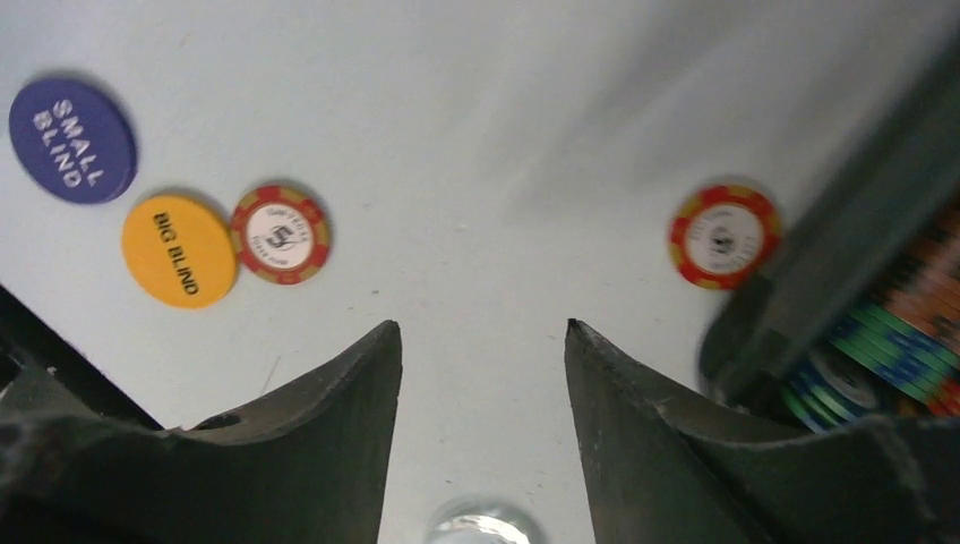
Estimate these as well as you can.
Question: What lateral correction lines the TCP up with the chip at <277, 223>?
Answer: 0.080 m to the left

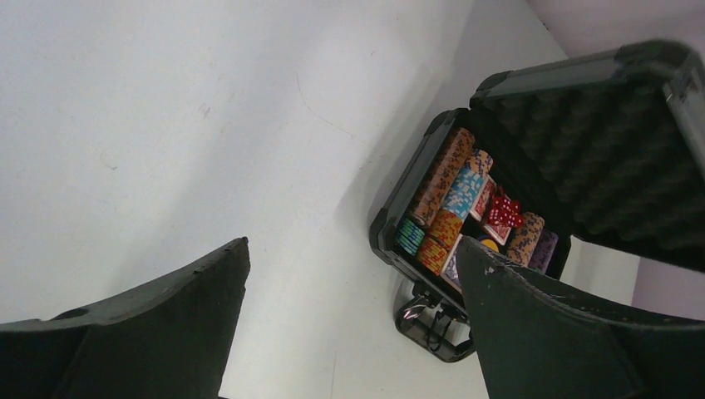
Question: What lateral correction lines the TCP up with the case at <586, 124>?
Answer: 0.273 m to the right

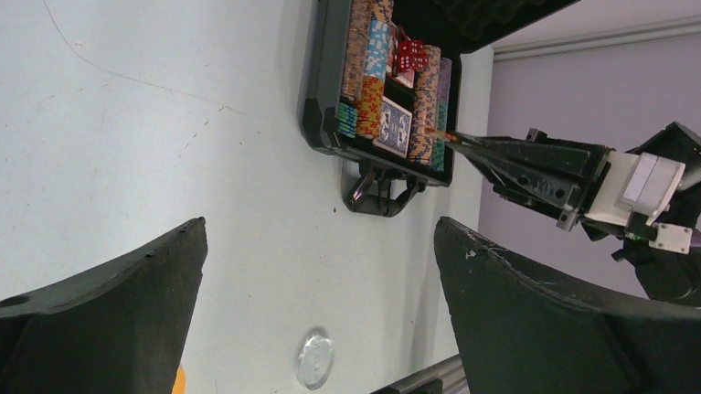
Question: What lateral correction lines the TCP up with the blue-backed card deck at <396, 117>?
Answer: 0.100 m to the right

